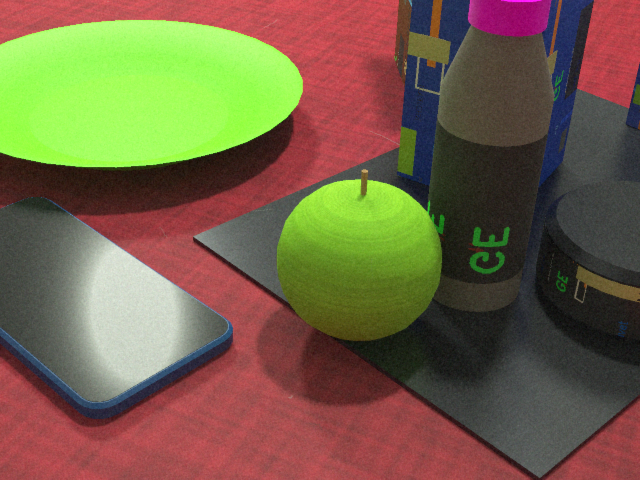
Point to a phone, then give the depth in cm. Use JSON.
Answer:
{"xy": [95, 312], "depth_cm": 39.3}

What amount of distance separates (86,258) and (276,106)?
16.3 centimetres

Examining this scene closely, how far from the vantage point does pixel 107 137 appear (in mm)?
533

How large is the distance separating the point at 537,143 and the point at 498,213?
32mm

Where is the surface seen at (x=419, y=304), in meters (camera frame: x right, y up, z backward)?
(0.039, -0.025, -0.369)

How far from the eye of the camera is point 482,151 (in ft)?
1.212

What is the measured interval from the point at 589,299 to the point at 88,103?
0.325 meters

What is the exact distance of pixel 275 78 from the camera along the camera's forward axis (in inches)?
22.55

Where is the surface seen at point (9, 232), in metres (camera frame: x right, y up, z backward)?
(-0.145, 0.004, -0.442)

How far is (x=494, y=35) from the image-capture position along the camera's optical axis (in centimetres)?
35.4

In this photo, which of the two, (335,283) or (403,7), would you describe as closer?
(335,283)

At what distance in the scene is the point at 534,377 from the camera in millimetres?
377

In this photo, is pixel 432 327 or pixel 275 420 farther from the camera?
pixel 432 327

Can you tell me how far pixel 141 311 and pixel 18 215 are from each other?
10.1 cm

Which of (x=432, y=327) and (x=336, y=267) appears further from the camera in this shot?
(x=432, y=327)

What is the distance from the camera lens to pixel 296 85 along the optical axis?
0.552 m

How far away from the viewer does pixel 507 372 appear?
0.379 metres

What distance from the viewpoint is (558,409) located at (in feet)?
1.187
